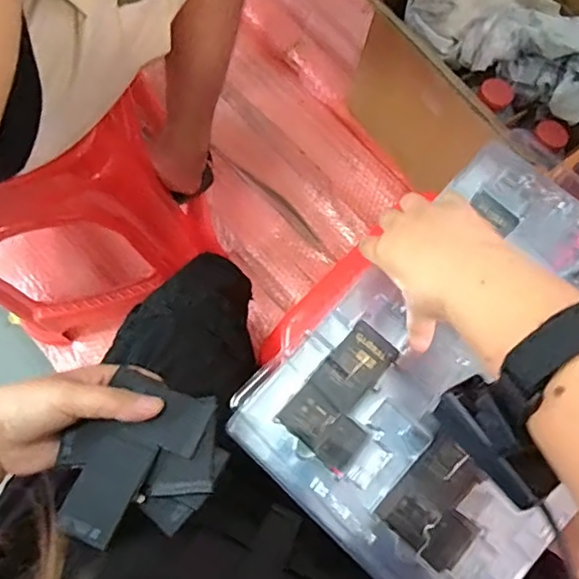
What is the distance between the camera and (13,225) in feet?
2.260

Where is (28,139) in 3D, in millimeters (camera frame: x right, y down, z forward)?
(-249, -143, 533)

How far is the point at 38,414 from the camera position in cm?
34.9

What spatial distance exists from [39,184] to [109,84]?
0.145 meters

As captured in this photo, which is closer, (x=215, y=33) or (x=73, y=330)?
(x=215, y=33)

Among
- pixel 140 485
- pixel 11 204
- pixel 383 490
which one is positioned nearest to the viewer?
pixel 140 485

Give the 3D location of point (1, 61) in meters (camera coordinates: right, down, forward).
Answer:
(-0.192, -0.152, 0.372)

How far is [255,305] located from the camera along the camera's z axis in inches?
41.77

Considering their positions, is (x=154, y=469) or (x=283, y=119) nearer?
(x=154, y=469)

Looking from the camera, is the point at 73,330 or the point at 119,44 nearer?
the point at 119,44

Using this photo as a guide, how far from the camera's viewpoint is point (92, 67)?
55.7 centimetres

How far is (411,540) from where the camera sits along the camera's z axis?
409 mm

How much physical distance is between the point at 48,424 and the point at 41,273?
0.828 metres

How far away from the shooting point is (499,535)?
0.410m

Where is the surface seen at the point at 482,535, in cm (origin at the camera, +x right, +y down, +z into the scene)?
(14.2, 18.2, 41.2)

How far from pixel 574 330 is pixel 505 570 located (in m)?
0.244

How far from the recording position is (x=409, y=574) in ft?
1.335

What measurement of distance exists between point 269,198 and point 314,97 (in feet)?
0.753

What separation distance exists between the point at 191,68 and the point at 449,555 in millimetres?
648

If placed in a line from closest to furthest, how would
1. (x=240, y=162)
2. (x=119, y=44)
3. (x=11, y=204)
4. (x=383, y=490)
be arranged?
(x=383, y=490) → (x=119, y=44) → (x=11, y=204) → (x=240, y=162)

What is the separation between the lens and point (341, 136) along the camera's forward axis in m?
1.124

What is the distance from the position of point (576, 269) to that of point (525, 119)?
0.453 meters

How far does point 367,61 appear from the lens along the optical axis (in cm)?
96.9
